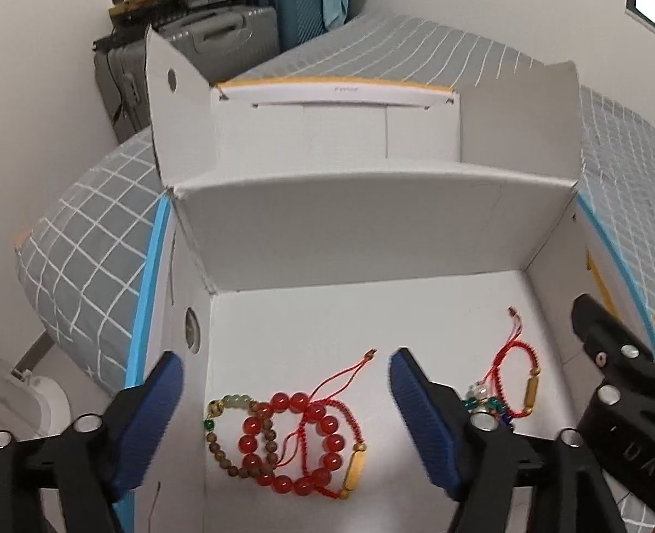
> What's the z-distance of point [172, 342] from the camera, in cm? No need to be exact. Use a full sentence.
Along the camera's viewing axis, point [172, 342] is 18 centimeters out.
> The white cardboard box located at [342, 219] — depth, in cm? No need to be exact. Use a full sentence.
Along the camera's viewing axis, the white cardboard box located at [342, 219] is 24 centimeters out.
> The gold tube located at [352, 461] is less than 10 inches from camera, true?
Yes
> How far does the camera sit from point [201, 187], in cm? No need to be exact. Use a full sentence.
Point [201, 187] lies at roughly 19 centimeters from the camera.
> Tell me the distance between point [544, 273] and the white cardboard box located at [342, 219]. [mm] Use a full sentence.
The vector from point [544, 273] to the white cardboard box located at [342, 219] has a length of 222 millimeters.
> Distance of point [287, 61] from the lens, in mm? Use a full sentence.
Along the camera's viewing axis, point [287, 61] is 684 millimeters out.
